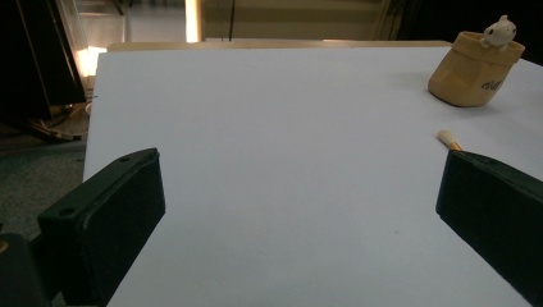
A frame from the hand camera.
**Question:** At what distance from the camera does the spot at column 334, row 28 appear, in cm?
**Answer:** approximately 180.2 centimeters

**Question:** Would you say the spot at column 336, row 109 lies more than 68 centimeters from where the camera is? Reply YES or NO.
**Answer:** NO

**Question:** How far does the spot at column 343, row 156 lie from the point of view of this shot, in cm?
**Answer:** approximately 24.4 centimeters

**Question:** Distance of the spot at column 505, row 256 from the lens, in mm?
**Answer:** approximately 68 millimeters

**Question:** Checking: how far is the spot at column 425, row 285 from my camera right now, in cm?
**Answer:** approximately 15.9 centimeters

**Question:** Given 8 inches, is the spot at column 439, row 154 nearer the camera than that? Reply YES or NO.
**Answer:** NO

